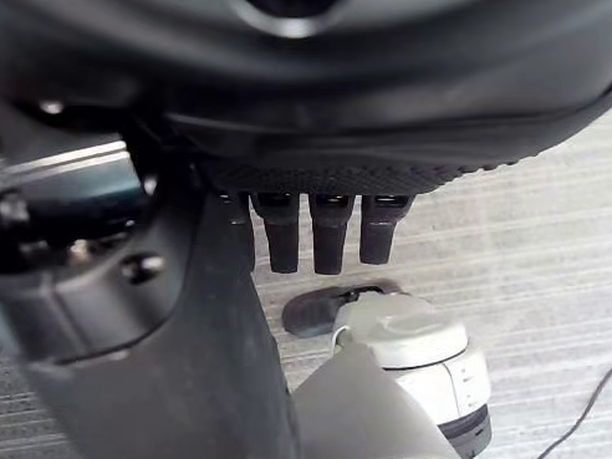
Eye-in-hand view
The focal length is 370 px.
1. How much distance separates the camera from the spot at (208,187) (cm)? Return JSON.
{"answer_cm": 7.4}
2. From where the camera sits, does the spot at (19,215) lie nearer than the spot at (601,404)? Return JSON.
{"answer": true}
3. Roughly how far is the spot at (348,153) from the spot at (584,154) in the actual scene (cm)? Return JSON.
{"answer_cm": 71.5}
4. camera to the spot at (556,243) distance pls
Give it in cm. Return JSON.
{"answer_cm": 60.6}
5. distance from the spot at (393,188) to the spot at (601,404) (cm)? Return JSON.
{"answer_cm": 74.3}
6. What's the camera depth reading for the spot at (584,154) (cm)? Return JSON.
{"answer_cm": 61.1}
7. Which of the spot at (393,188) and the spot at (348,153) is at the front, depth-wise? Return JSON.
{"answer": "spot at (348,153)"}
